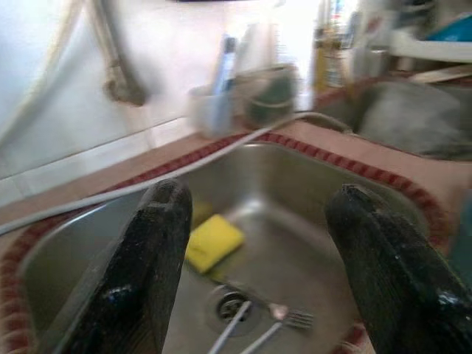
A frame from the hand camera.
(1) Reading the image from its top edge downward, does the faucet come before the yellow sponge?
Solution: Yes
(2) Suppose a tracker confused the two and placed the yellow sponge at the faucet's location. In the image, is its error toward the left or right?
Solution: Left
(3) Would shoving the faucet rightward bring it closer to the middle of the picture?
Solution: Yes
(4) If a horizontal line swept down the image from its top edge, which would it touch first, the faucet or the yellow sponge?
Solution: The faucet
